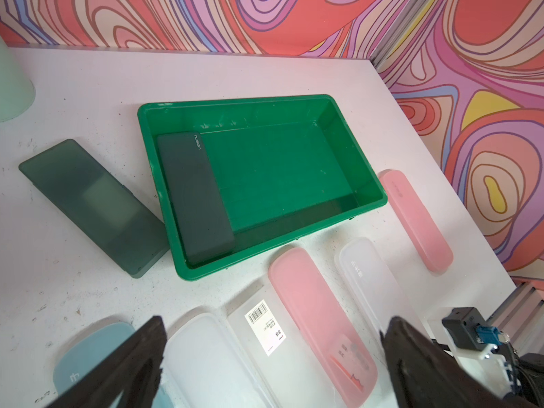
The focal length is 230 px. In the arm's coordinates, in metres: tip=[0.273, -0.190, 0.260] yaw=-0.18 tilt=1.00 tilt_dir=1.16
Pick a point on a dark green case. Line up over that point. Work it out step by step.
Dark green case: at (92, 204)
Going straight down, the gripper lands at: (214, 331)
Offset right in the image ≈ -0.170 m
Offset up in the image ≈ 0.135 m
Image right, in the arm's axes = (cos(yaw), sin(yaw)) = (cos(-0.18), sin(-0.18)) = (0.984, -0.179)
Image up, in the arm's axes = (-sin(yaw), cos(yaw)) = (0.179, 0.984)
Move = offset right × image right + offset up × image up = -0.170 × (0.984, -0.179) + 0.135 × (0.179, 0.984) = (-0.143, 0.163) m
Target = tip + move = (0.273, -0.190) + (-0.143, 0.163) = (0.130, -0.027) m
Distance to move = √((-0.143)² + 0.163²) = 0.217 m
Lined up already (within 0.02 m)? 0.217 ≥ 0.02, so no
